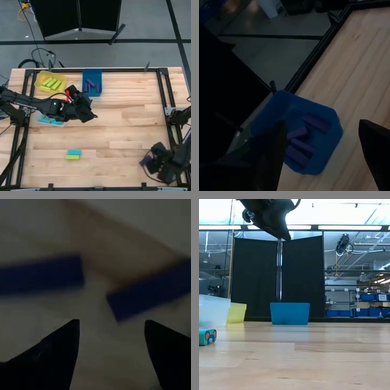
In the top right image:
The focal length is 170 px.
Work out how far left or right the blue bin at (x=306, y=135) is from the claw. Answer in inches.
Left: 0.5 in.
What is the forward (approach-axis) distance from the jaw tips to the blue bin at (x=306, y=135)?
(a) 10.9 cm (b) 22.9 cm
(b)
